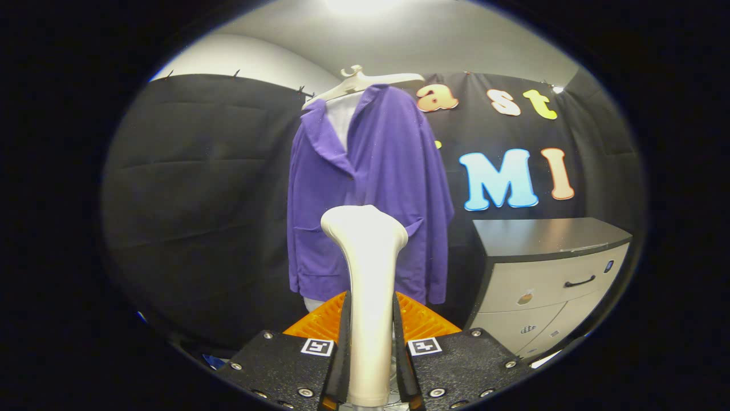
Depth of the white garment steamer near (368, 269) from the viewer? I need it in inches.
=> 5.3
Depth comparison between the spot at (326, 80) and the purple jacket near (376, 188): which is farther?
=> spot at (326, 80)
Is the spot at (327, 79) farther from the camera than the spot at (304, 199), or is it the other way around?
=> spot at (327, 79)
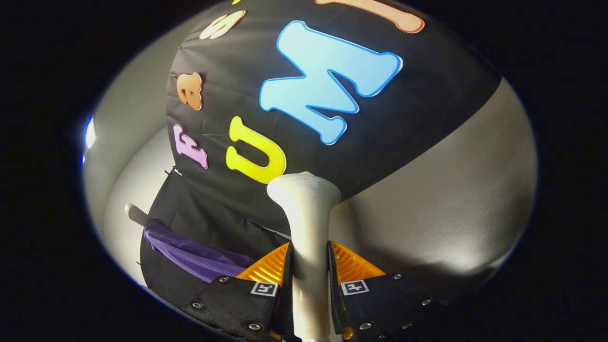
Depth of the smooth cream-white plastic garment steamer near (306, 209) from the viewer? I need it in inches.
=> 5.9
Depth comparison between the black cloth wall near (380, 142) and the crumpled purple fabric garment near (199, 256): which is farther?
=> black cloth wall
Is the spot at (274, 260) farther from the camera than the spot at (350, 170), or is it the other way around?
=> spot at (350, 170)
